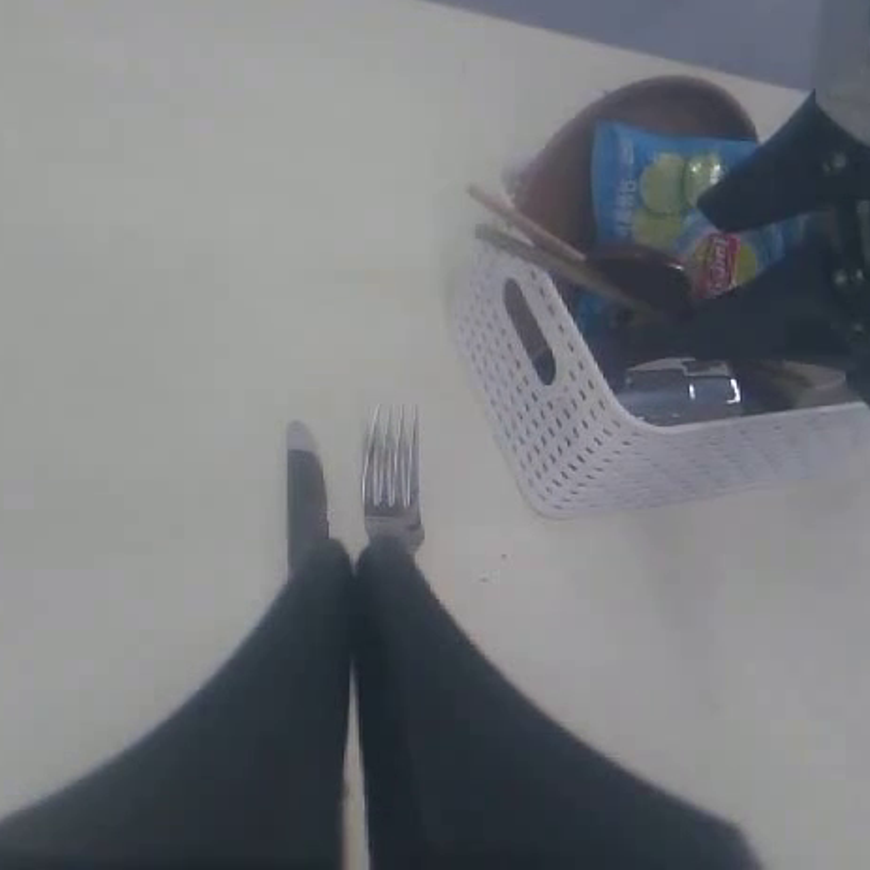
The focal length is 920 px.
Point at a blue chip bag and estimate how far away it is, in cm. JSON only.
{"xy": [651, 179], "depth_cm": 40.2}
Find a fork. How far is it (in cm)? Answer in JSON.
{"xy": [391, 442], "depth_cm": 42.7}
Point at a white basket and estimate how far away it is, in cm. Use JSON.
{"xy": [583, 455], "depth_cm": 37.2}
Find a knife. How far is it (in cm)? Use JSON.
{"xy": [303, 470], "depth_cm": 40.2}
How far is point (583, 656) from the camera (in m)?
0.396
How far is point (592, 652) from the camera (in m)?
0.398
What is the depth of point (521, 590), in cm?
40.5
